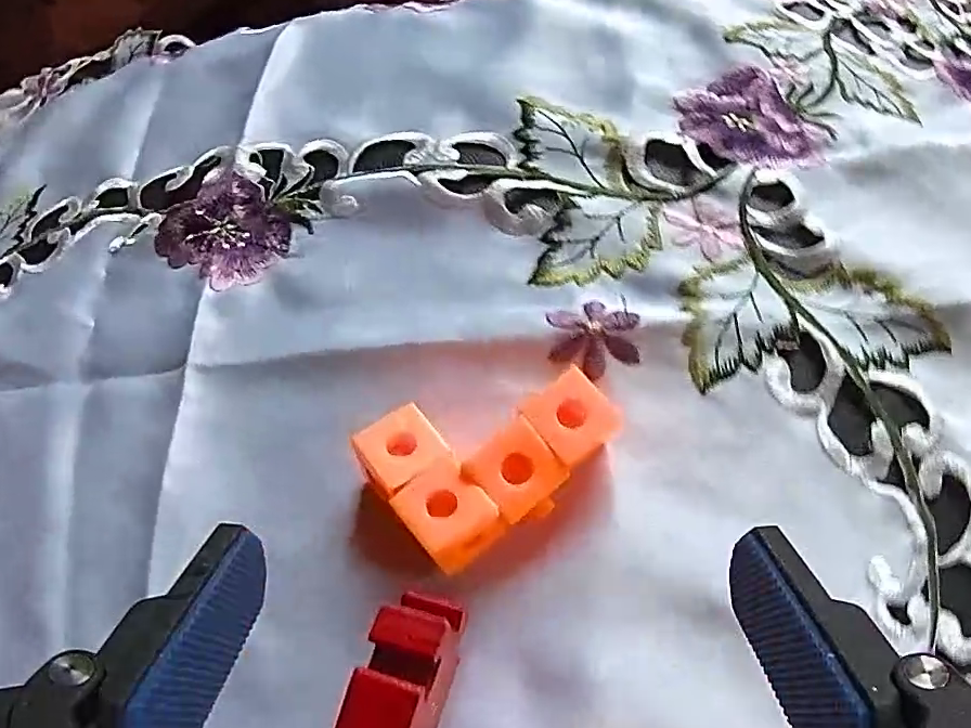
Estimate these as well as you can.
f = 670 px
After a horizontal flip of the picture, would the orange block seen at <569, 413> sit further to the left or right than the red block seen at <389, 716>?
left
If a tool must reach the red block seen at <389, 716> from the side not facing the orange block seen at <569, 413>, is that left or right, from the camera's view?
left
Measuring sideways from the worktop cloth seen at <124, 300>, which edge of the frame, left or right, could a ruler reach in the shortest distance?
left
